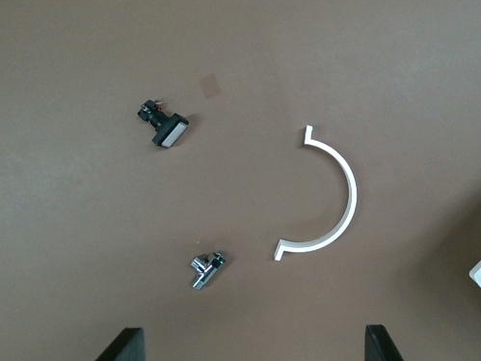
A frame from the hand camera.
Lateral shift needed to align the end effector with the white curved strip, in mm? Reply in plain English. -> The arm's lateral step to align the jaws with the white curved strip is 16 millimeters right.
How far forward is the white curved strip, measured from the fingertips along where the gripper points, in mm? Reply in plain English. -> For the fingertips to be even with the white curved strip, the arm must advance 360 millimeters.
